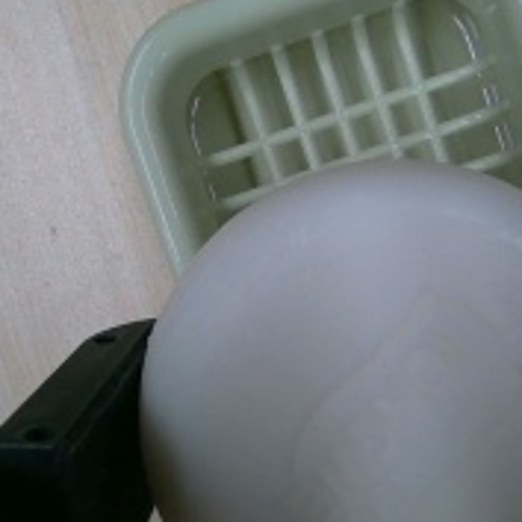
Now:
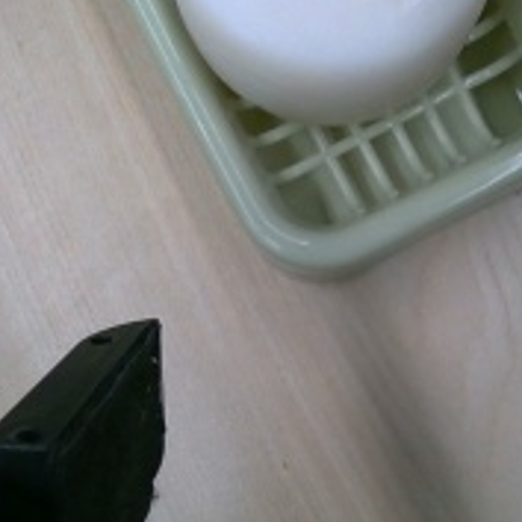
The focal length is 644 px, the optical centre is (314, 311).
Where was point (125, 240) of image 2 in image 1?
hidden
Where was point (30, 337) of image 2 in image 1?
out of view
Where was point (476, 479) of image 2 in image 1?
out of view
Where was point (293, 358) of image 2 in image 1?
out of view
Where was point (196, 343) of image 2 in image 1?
out of view
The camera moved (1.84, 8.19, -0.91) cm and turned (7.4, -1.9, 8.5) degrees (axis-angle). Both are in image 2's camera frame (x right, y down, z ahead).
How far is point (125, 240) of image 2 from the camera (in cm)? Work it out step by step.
Match in image 1: hidden, so can't triangulate
Estimated depth ≈ 17.1 cm
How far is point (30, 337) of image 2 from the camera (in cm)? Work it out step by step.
Match in image 1: out of view, so can't triangulate
Estimated depth ≈ 17.3 cm
